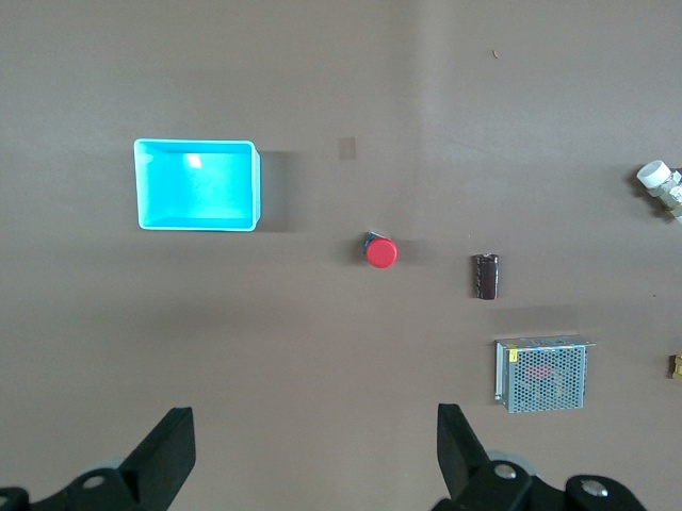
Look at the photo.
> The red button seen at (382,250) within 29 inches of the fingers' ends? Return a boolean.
True
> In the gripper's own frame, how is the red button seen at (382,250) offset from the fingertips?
Right 2.2 inches, then up 1.7 inches, then forward 13.9 inches
